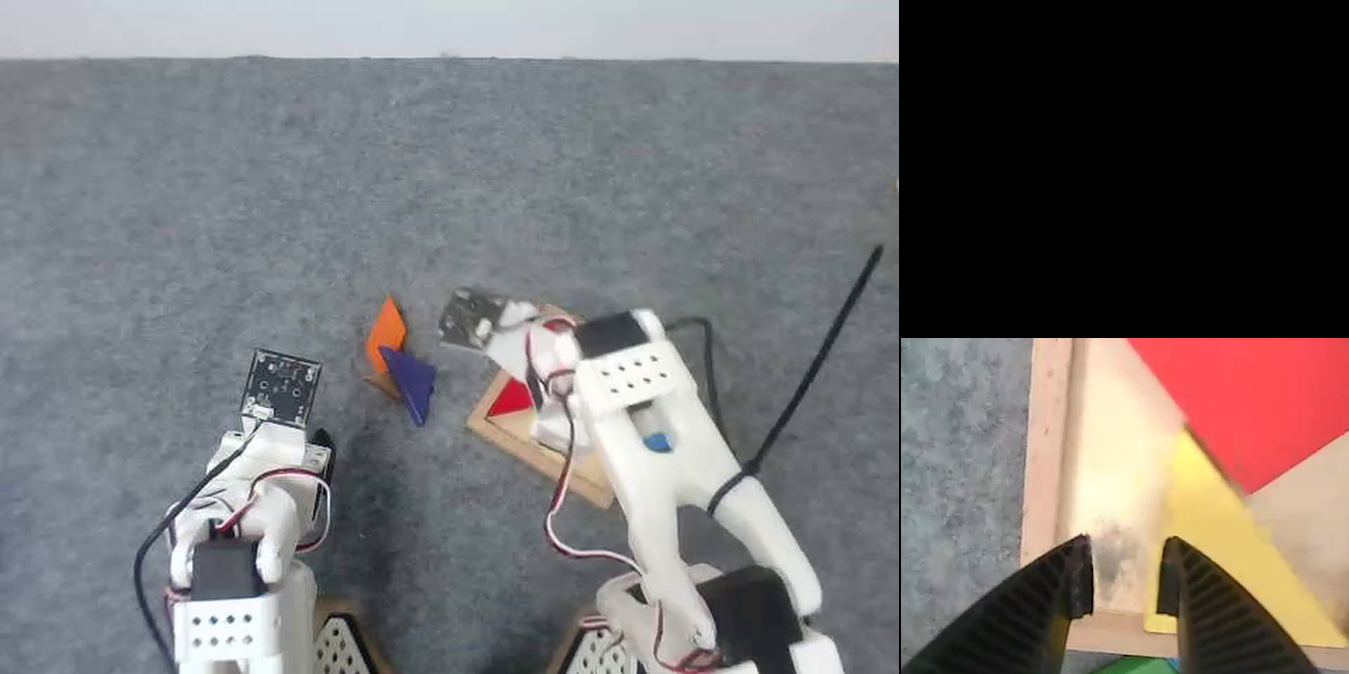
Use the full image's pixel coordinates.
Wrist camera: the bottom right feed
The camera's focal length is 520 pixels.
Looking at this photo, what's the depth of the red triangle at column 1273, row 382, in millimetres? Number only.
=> 144
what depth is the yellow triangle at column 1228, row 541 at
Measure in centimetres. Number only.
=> 16.6
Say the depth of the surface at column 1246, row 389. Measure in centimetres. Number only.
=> 14.4
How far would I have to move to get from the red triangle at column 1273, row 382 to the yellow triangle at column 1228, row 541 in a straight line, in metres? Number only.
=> 0.052
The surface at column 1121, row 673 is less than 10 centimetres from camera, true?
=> No
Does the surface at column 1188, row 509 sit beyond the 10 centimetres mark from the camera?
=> Yes
